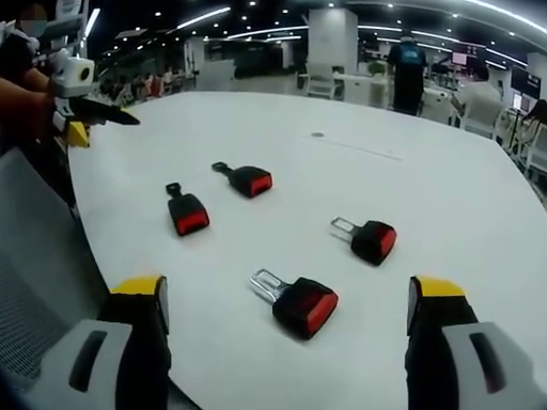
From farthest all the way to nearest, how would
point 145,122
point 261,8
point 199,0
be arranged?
point 261,8 > point 199,0 > point 145,122

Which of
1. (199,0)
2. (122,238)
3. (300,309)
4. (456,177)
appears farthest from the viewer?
(199,0)

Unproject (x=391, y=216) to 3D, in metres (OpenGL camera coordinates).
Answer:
(0.185, -0.021, -0.323)

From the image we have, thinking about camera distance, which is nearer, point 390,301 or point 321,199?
point 390,301

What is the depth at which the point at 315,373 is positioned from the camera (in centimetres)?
15.4

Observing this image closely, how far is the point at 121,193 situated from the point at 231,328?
1.255 ft

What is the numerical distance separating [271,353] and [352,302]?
97mm

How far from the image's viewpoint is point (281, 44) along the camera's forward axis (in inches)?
194.09

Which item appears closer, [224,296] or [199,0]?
[224,296]

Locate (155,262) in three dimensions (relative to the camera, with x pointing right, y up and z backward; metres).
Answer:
(-0.155, -0.078, -0.264)

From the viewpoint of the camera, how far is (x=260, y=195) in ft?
1.268

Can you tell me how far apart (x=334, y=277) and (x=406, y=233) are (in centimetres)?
13.7

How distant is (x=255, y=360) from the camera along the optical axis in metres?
0.168

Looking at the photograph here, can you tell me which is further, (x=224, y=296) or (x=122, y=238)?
(x=122, y=238)

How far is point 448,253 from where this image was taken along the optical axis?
24.3 cm

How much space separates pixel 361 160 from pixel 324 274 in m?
0.340

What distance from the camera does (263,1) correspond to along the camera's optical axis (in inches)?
147.62

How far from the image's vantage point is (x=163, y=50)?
15.359 feet

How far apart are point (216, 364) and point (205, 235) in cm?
18.3

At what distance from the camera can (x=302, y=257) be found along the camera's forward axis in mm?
271

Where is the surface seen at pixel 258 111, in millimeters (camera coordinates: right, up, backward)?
(-72, 421, -962)

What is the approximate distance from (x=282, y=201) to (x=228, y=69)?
169.7 centimetres

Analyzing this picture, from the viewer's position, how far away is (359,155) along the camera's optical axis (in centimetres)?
51.9
